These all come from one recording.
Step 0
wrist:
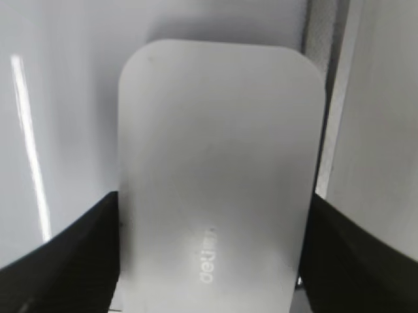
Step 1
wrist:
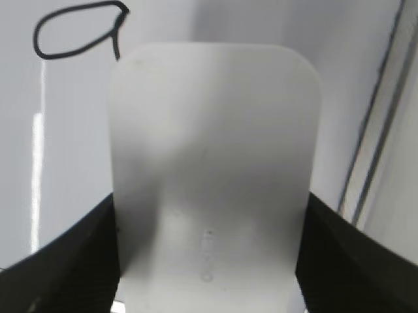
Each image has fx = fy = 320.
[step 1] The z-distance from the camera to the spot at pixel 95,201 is 22.7 cm.
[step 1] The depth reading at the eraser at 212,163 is 9.7 cm.
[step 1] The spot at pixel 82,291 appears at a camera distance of 7.5 cm.
